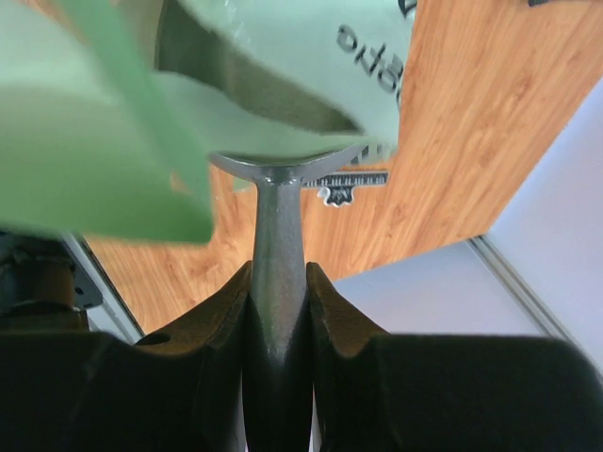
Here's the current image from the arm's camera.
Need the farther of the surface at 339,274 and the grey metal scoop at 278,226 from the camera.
the surface at 339,274

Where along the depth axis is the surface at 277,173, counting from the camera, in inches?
4.3 inches

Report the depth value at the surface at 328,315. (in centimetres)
9.0 centimetres

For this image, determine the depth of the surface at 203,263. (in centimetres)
49.7 centimetres

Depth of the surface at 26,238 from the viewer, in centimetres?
35.2 centimetres

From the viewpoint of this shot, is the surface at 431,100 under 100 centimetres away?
yes

